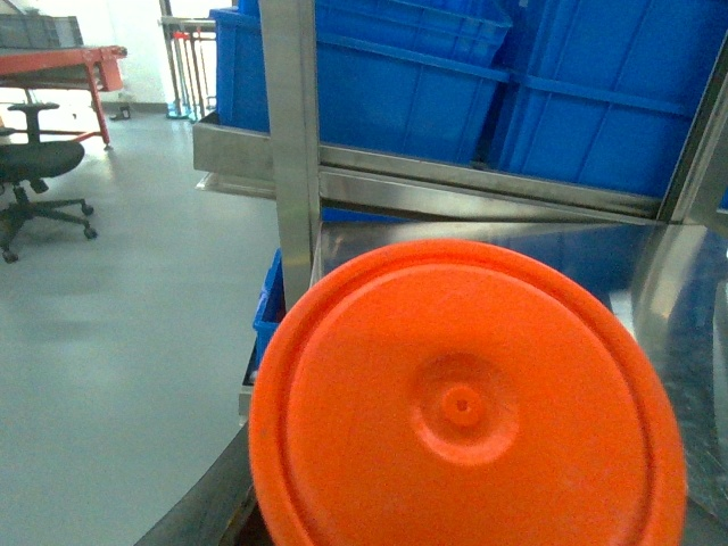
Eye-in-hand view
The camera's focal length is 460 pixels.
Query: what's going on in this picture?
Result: a round orange object with a small raised center fills the front of the view, with a shiny metal surface, blue plastic bins and a black office chair behind it in a workspace.
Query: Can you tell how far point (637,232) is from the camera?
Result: ~28.0 inches
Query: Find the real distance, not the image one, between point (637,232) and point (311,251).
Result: ~20.2 inches
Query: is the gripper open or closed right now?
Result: can't tell, no jaws clearly visible
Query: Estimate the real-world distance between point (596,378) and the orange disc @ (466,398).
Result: ~0.7 inches
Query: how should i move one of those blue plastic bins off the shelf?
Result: hold it firmly by both sides and keep it level in case there's something inside.
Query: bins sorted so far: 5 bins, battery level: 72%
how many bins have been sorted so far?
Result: 5 bins have been sorted so far.
